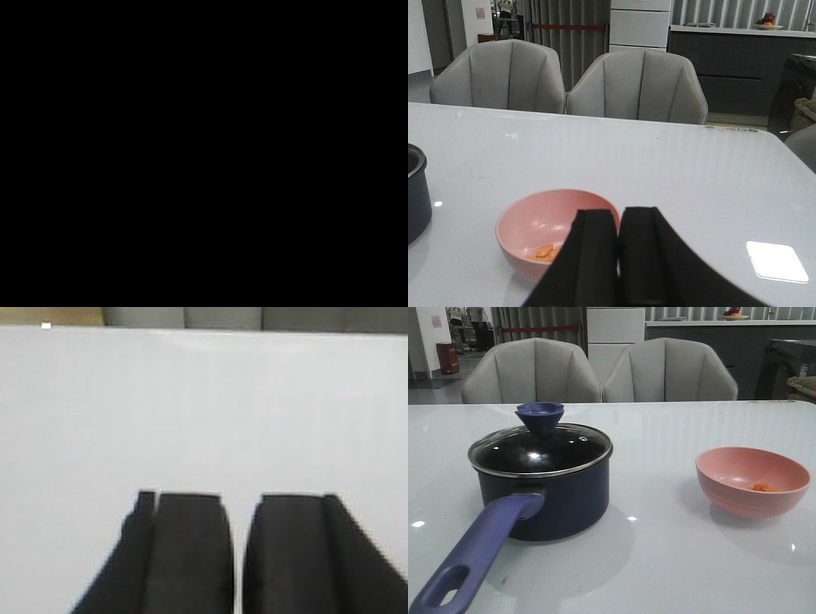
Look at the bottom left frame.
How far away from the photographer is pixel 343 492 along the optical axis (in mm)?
546

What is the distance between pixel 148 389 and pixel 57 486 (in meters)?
0.19

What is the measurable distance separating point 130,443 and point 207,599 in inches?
20.60

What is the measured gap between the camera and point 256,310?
115.0 centimetres

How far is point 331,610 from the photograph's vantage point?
0.10 m

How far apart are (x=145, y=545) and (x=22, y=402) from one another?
606mm

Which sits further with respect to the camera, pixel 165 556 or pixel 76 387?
pixel 76 387

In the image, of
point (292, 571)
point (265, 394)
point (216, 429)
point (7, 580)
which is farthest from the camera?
point (265, 394)

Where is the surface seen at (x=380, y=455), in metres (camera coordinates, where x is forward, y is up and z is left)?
(0.599, 0.004, -0.140)

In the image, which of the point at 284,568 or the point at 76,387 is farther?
the point at 76,387

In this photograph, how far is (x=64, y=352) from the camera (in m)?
0.80

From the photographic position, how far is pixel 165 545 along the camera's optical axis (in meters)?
0.10

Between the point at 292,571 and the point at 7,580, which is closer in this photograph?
the point at 292,571

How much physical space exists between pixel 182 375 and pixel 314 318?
0.44m

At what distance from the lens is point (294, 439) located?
0.63 meters

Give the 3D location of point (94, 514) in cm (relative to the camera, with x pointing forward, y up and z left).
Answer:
(51.8, -3.5, 7.3)

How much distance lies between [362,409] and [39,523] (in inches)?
12.39

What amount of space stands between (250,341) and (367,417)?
0.728ft

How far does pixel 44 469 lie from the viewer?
0.57m

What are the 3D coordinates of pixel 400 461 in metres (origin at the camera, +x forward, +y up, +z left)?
(0.588, -0.001, -0.153)

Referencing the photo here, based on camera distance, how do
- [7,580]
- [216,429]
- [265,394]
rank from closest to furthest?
1. [7,580]
2. [216,429]
3. [265,394]

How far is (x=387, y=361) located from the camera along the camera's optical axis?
0.80m

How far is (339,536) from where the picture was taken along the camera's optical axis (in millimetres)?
106
